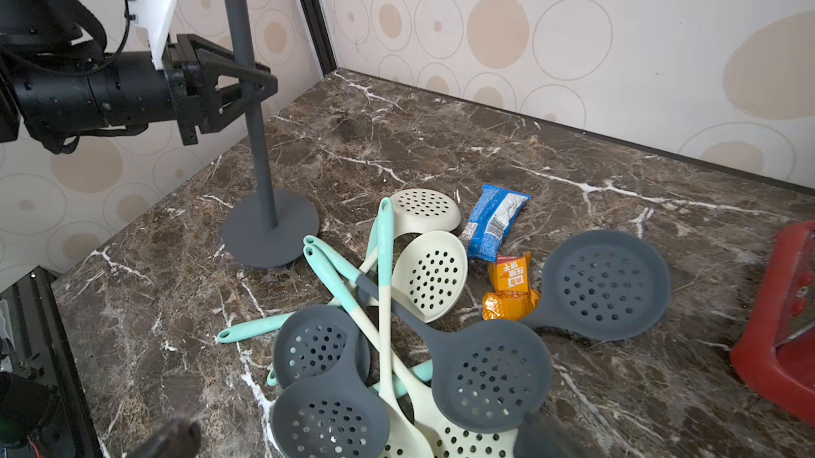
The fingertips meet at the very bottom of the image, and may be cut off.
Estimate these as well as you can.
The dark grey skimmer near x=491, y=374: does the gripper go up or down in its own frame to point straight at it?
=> down
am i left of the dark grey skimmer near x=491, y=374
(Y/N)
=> Y
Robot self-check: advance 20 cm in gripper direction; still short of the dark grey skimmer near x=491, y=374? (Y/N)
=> N
